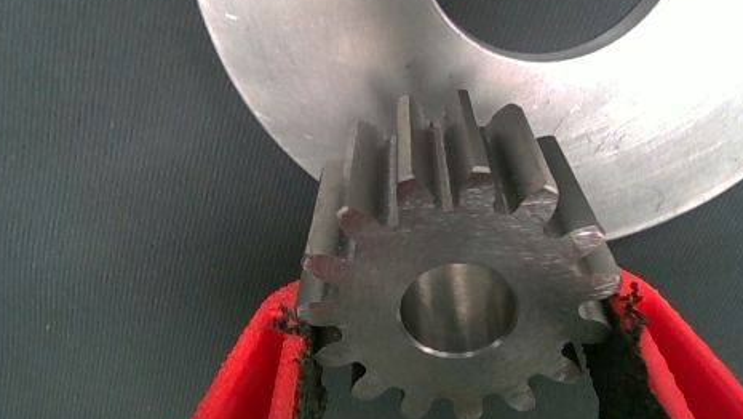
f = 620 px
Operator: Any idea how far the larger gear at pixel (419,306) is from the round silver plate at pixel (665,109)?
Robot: about 70 millimeters
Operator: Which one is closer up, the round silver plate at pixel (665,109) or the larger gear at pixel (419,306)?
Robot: the larger gear
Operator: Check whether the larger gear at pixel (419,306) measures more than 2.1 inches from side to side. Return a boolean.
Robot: false
